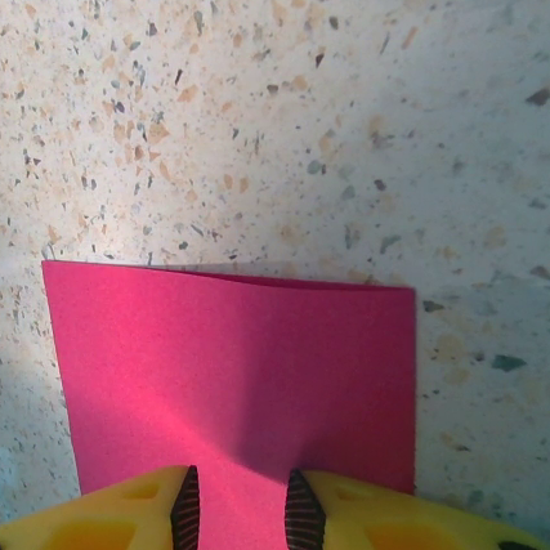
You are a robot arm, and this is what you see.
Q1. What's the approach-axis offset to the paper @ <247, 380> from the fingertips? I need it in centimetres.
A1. 1 cm

